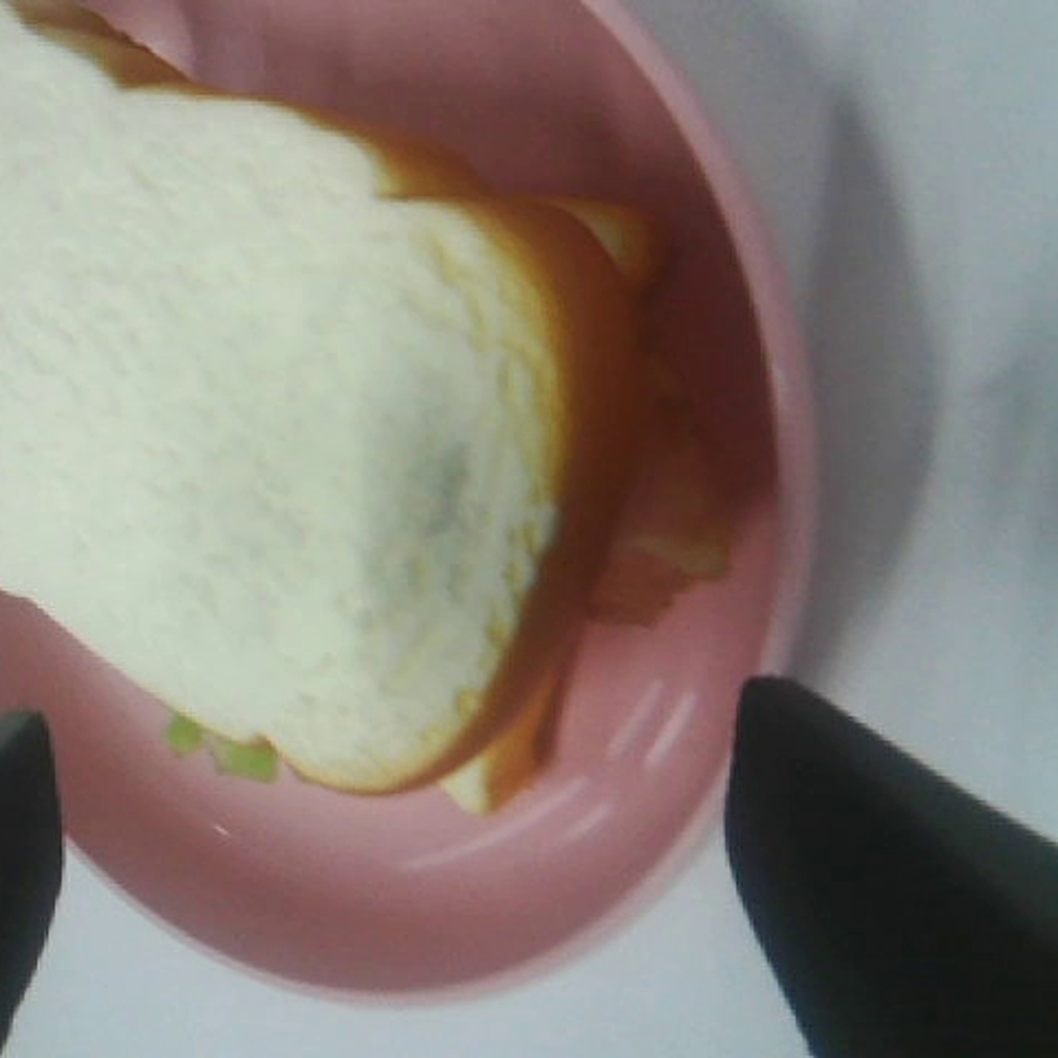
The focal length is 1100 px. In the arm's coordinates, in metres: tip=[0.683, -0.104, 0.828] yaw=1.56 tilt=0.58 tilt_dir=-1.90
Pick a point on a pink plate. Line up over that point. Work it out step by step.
Pink plate: pixel (316, 887)
Going straight down, the gripper lands at: (629, 585)
Gap right in the picture ~ -0.060 m
Gap up in the picture ~ -0.073 m
Picture right, in the arm's axes = (cos(yaw), sin(yaw)) = (cos(1.56), sin(1.56)) = (0.011, 1.000)
Picture up, in the arm's axes = (-sin(yaw), cos(yaw)) = (-1.000, 0.011)
Move = gap right * picture right + gap up * picture up = -0.060 * (0.011, 1.000) + (-0.073) * (-1.000, 0.011) = (0.072, -0.061) m
New position = tip + move = (0.683, -0.104) + (0.072, -0.061) = (0.755, -0.165) m
Distance to move = sqrt(0.072**2 + (-0.061)**2) = 0.094 m
Lined up before moving (within 0.02 m)? 0.094 >= 0.02, so no
